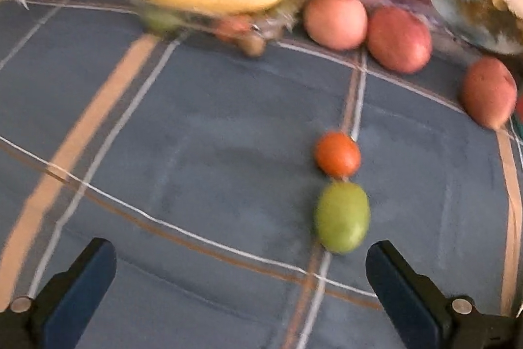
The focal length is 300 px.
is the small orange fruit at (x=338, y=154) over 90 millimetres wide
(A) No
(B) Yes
A
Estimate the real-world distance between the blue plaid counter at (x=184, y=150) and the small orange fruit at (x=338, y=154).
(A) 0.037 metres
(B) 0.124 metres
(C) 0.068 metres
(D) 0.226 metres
B
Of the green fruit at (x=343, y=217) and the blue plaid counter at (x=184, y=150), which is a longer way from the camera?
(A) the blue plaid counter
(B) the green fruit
A
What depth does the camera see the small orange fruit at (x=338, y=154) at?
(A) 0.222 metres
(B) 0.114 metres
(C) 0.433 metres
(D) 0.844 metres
A
